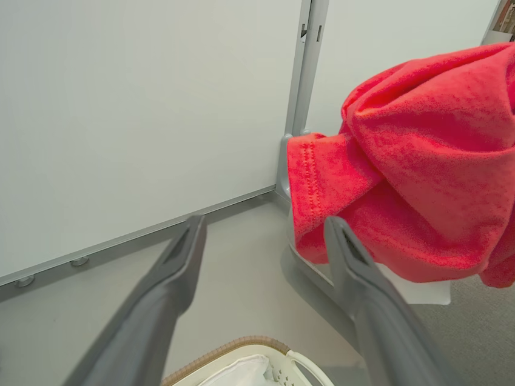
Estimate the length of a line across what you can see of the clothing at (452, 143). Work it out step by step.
Real size ≈ 13.3 cm
Edge pixels: (444, 280), (459, 51)
Apparent size = √((459 - 444)² + (280 - 51)²) = 229 px
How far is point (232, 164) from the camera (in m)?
0.763
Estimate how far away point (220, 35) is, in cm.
56.9
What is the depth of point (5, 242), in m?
0.522
